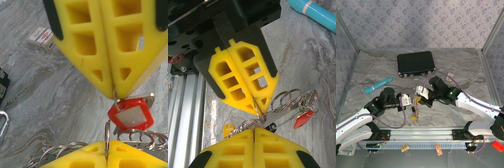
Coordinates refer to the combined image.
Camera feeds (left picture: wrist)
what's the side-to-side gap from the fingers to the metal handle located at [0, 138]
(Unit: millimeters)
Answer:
190 left
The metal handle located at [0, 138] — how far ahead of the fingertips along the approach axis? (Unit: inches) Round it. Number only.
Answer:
7
